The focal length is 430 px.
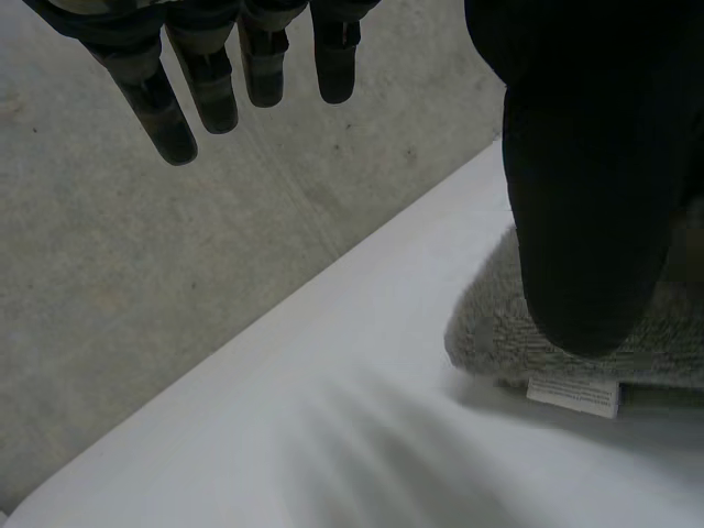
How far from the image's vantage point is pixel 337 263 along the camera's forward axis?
69.5 centimetres

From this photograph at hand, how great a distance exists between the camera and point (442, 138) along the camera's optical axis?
778 millimetres

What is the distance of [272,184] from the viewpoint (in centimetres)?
66.4

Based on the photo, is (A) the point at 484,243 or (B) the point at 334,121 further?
(B) the point at 334,121

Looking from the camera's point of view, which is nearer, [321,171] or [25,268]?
[25,268]

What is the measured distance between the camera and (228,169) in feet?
2.085

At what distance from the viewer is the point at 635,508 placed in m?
0.167

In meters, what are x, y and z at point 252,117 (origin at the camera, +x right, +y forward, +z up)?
(-0.150, 0.643, 0.225)

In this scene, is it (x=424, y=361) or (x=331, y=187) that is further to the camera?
(x=331, y=187)

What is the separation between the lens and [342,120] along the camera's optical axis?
27.61 inches

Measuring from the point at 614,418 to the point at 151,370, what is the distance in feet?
1.928

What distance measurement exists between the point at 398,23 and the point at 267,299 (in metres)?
0.511

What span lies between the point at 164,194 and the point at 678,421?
1.992 ft

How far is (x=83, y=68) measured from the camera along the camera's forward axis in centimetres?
55.0

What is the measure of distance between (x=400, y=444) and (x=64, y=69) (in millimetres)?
603

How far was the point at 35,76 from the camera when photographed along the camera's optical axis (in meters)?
0.532

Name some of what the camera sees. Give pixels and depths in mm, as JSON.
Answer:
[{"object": "white label", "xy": [572, 394], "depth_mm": 220}]

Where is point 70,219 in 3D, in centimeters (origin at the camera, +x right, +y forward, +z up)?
(-37.0, 56.1, 6.3)
